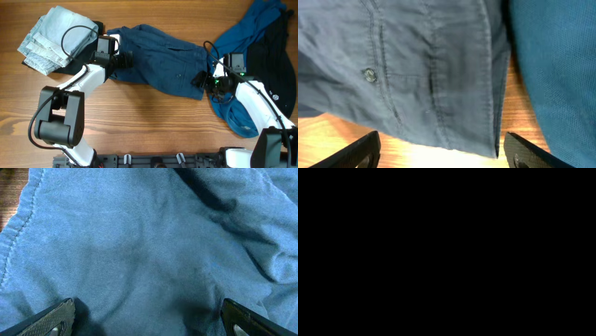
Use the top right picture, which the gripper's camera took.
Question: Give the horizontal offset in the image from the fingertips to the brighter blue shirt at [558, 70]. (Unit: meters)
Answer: That's 0.070 meters to the right.

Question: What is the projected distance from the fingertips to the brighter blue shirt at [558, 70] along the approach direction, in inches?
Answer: Estimated 0.6 inches.

